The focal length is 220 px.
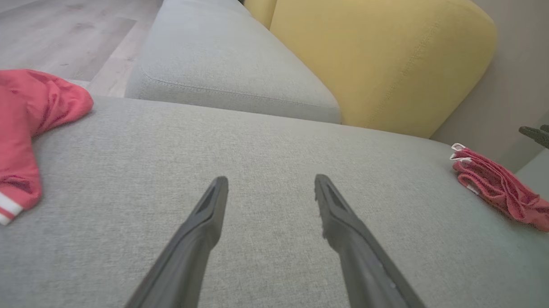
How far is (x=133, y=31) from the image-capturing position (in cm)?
159.0

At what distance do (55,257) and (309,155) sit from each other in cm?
26.7

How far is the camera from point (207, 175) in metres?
0.220

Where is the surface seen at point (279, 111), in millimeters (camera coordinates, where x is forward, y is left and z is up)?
(561, -13, 108)

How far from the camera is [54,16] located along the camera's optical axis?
139.4cm

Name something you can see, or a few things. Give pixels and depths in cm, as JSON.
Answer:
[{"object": "yellow back cushion", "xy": [379, 59], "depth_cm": 60.3}]

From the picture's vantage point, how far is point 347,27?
73.2 cm

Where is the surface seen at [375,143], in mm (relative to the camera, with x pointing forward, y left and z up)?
(415, -190, 21)

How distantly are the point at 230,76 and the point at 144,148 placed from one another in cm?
34.9

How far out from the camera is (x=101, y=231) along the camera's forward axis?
151 millimetres

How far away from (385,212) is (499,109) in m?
0.647

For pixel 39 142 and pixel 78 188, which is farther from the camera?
pixel 39 142

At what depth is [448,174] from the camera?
0.400 meters

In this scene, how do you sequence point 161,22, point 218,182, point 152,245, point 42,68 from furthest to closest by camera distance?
point 42,68 → point 161,22 → point 152,245 → point 218,182

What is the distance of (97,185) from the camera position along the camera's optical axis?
0.582ft

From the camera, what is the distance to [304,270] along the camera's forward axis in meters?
0.173

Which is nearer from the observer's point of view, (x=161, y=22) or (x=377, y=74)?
(x=377, y=74)

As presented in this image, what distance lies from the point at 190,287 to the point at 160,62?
54.0cm
